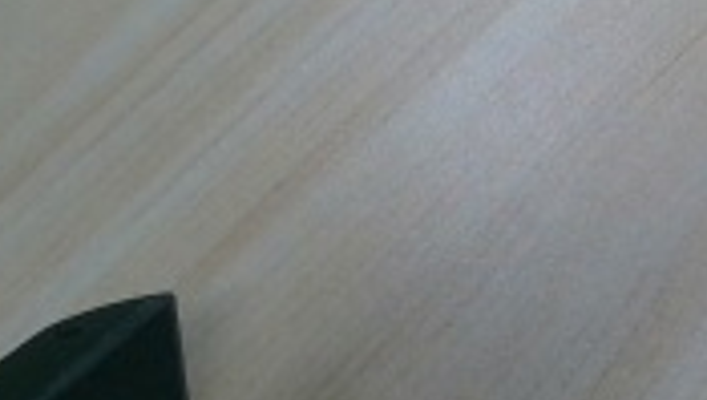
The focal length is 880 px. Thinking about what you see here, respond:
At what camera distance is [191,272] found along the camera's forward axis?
0.11 m

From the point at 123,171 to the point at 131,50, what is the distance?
0.02 m

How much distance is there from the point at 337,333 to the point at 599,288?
1.26 inches

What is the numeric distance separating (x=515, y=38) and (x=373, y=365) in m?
0.05

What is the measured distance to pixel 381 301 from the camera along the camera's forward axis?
0.11 m

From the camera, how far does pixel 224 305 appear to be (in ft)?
0.36

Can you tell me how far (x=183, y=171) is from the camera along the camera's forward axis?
0.12m

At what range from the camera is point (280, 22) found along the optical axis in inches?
5.20

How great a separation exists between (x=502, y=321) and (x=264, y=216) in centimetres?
3.4

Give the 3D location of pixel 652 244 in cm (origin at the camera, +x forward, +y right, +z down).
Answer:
(10.4, 3.7, 0.5)

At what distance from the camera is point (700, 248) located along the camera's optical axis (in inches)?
4.04

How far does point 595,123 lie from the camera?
115mm

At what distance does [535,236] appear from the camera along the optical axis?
0.11 metres

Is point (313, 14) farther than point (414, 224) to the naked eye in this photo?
Yes

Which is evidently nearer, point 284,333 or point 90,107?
point 284,333

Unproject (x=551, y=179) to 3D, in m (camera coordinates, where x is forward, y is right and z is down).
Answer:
(0.111, 0.026, -0.003)

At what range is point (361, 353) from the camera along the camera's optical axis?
4.08 inches

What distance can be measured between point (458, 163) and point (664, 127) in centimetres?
2.8

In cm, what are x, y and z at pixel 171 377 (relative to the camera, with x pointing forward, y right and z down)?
(8.5, -1.6, 1.7)

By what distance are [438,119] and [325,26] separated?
0.077ft
